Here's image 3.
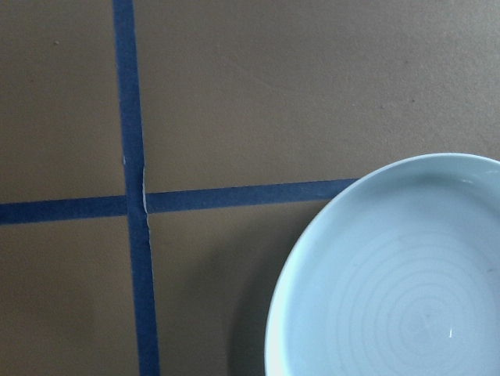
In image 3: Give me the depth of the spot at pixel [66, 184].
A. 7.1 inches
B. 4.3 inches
A
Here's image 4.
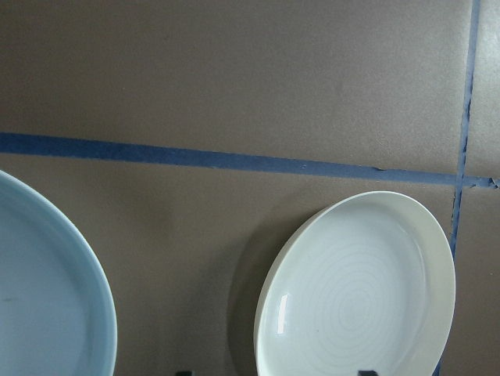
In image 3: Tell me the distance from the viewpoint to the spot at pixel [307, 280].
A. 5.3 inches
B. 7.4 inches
B
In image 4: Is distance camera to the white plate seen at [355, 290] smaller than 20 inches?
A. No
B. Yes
B
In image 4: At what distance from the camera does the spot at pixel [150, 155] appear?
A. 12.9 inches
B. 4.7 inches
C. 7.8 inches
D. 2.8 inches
C
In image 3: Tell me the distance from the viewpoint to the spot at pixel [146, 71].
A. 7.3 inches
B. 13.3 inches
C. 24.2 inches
A
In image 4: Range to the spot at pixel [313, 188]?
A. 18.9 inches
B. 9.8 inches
B
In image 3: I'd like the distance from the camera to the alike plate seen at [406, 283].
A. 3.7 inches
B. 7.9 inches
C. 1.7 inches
B
